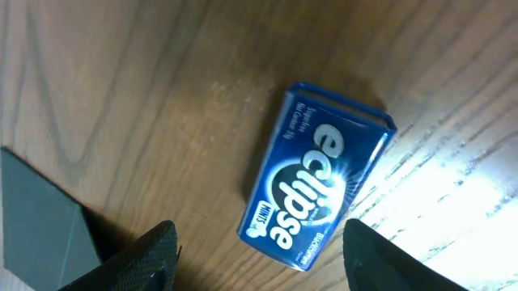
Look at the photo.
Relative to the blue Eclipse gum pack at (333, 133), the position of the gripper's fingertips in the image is lower.
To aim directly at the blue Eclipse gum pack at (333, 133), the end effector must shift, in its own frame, up.
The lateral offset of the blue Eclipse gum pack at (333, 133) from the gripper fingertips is 0.03 m right.
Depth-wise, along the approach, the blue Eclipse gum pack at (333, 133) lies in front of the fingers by 0.01 m.
